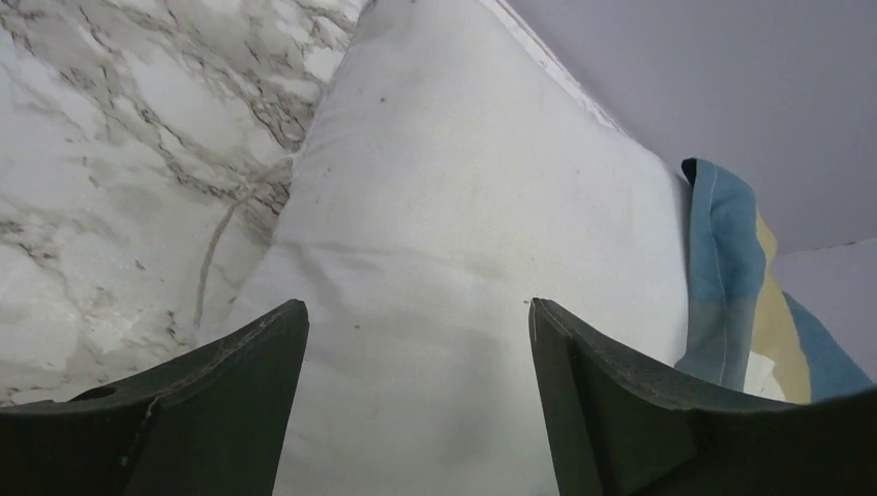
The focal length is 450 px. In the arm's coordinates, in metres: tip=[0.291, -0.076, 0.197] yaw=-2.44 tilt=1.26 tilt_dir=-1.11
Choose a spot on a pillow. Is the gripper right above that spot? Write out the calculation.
Pillow: at (446, 208)
Where the gripper would land: (379, 320)
Offset right in the picture ≈ 0.022 m
Offset up in the picture ≈ 0.047 m
Picture right, in the arm's axes = (cos(yaw), sin(yaw)) = (cos(-2.44), sin(-2.44)) = (-0.764, -0.645)
Picture up, in the arm's axes = (-sin(yaw), cos(yaw)) = (0.645, -0.764)
Move = offset right × picture right + offset up × picture up = 0.022 × (-0.764, -0.645) + 0.047 × (0.645, -0.764) = (0.014, -0.050) m
Target = tip + move = (0.291, -0.076) + (0.014, -0.050) = (0.305, -0.126) m
Length of the move = √(0.014² + (-0.050)²) = 0.052 m
Lined up (within 0.02 m)? 0.052 ≥ 0.02, so no
